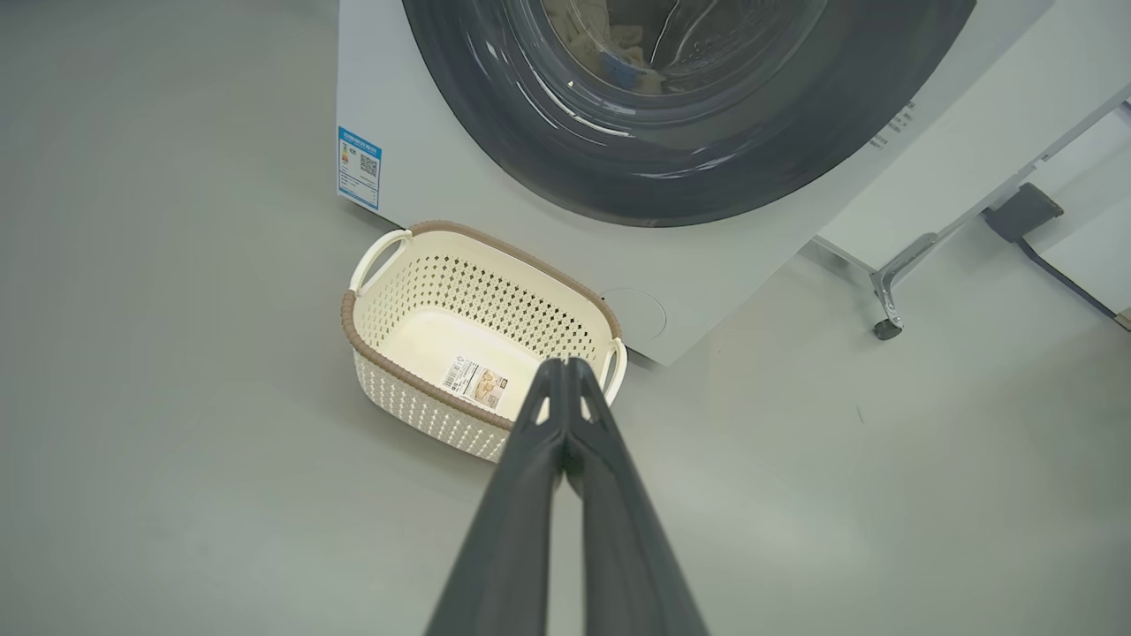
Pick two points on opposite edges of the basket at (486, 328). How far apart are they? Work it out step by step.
Physical span ≈ 24.7 cm
Edges: (433, 436), (524, 254)
Span in pixels = sqrt((524 - 433)^2 + (436 - 254)^2) = 203 px
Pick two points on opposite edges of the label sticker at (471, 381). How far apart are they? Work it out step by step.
Physical span ≈ 7.7 cm
Edges: (449, 371), (502, 395)
Span in pixels = sqrt((502 - 449)^2 + (395 - 371)^2) = 58 px
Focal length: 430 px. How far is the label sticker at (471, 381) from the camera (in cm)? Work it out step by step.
Distance from the camera = focal length * physical span / span in pixels = 430 * 7.7 / 58 = 57.1 cm
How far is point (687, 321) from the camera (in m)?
0.625
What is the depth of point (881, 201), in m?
1.085
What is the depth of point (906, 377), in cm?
104.8
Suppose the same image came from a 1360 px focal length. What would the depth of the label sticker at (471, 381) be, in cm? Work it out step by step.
Distance from the camera = focal length * physical span / span in pixels = 1360 * 7.7 / 58 = 180.6 cm
